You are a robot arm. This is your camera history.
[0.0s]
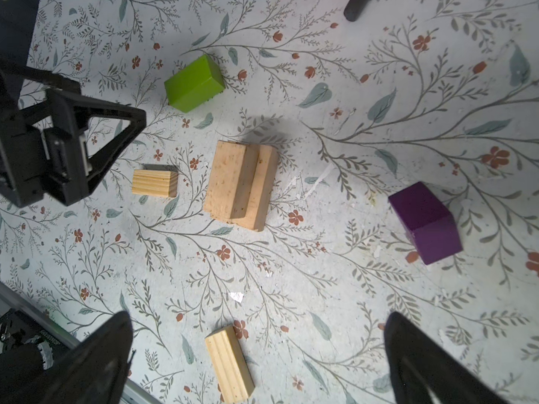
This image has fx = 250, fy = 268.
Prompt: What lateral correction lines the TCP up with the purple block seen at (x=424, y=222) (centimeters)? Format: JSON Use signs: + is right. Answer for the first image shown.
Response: {"right_cm": 12}

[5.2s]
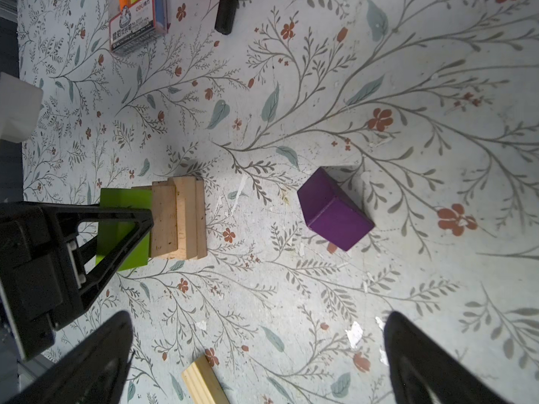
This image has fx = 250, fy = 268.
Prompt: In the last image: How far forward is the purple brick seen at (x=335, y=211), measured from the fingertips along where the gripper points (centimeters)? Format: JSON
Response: {"result_cm": 8}

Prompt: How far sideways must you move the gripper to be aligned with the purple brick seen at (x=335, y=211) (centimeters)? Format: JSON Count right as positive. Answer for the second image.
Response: {"right_cm": 5}

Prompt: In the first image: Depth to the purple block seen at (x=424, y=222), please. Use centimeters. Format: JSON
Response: {"result_cm": 18}

